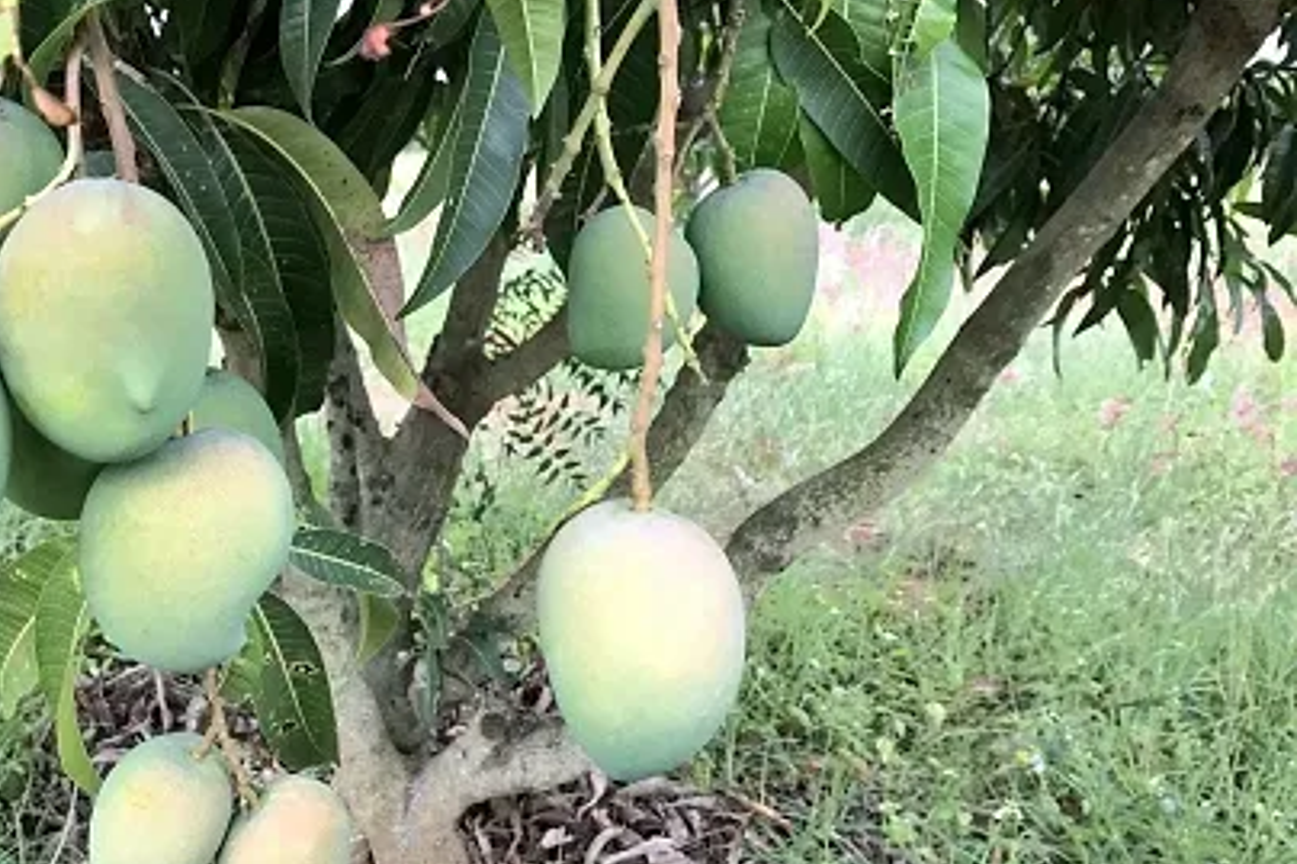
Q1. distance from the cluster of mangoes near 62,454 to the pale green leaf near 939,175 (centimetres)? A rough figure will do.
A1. Around 45 centimetres

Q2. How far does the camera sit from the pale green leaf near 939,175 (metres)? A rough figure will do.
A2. Around 1.15 metres

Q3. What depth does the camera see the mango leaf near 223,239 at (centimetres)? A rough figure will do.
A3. Around 112 centimetres

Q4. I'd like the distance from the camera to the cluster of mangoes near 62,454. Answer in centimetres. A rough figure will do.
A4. Around 98 centimetres

